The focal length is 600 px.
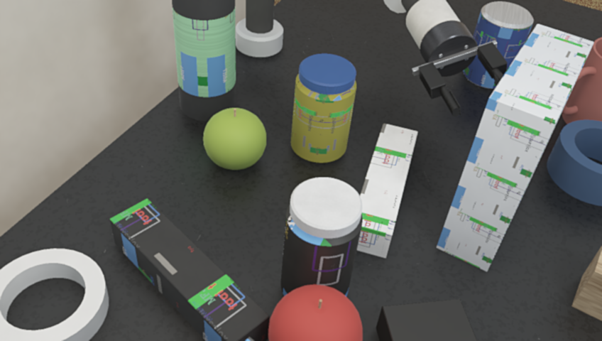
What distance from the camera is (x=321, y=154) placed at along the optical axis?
747 mm

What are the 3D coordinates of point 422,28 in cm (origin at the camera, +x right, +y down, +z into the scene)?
(15.9, -18.5, 79.1)

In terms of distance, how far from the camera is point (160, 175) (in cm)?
72.8

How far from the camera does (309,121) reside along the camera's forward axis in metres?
0.717

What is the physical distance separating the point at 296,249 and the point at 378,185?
0.177 metres

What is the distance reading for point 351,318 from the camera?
1.705 feet

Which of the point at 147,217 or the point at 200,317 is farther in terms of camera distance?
the point at 147,217

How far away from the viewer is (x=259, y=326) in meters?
0.545

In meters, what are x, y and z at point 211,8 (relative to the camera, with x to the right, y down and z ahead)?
(-0.103, -0.187, 0.698)

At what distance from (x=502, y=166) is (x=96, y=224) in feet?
1.410

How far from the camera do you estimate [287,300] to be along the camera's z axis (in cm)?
53.1

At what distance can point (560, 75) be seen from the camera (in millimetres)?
568

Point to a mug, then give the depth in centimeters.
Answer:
[587, 89], 81.5 centimeters

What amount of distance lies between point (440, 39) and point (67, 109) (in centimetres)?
57.1

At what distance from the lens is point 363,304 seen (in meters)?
0.614

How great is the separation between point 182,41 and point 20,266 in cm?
31.7

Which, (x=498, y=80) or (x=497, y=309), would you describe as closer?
(x=497, y=309)

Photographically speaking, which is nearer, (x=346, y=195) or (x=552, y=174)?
(x=346, y=195)

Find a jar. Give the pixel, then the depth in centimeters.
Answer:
(323,107), 69.8 centimeters

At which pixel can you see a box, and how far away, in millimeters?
(187,276), 574 millimeters
